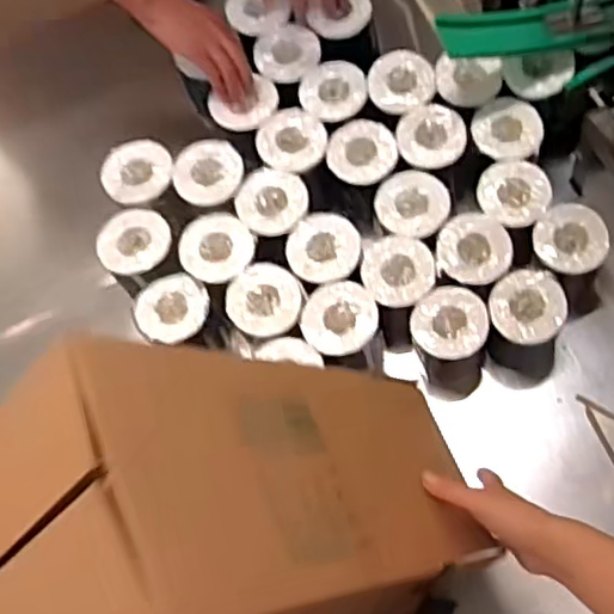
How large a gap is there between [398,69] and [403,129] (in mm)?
88

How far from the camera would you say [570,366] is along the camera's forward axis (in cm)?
99.6

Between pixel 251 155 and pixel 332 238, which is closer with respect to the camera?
pixel 332 238

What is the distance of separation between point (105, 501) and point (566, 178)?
0.86 meters

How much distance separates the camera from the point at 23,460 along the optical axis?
711 millimetres

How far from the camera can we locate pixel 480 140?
1.04 meters

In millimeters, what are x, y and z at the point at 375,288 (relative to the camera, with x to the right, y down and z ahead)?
(86, -22, 964)

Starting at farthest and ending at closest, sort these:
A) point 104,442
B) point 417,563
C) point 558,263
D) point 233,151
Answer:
point 233,151 > point 558,263 > point 417,563 > point 104,442

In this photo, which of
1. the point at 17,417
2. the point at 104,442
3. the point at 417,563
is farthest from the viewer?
the point at 17,417

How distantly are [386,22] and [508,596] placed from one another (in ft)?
3.28

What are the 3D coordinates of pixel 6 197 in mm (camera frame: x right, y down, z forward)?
(-461, -166, 1290)

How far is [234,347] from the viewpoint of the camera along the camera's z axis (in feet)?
3.44

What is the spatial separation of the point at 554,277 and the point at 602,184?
162mm

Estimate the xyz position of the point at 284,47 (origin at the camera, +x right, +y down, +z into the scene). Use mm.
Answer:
(-27, -355, 1116)

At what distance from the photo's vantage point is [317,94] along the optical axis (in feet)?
3.54

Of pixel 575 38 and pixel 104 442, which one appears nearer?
pixel 104 442

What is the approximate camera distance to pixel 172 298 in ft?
3.27

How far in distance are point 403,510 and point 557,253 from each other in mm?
461

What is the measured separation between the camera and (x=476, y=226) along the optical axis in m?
0.98

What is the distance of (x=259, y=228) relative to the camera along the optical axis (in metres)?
1.02

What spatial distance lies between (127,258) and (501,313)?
0.48 metres

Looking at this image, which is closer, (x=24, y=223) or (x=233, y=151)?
(x=233, y=151)

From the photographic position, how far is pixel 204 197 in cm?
105.4
